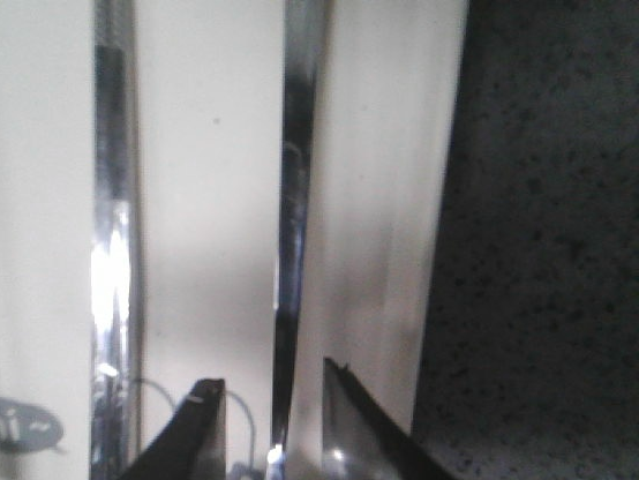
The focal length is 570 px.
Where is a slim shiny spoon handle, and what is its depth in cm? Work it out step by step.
Position in the image: (114, 265)
Endpoints: (92, 248), (137, 248)
Size in pixels = 137 − 92 = 45 px
Physical size ≈ 1.2 cm
Distance from the camera = focal length × physical size / size in pixels = 570 × 1.2 / 45 = 15.2 cm
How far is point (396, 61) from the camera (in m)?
0.127
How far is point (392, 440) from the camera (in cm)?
8.6
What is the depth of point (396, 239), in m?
0.136
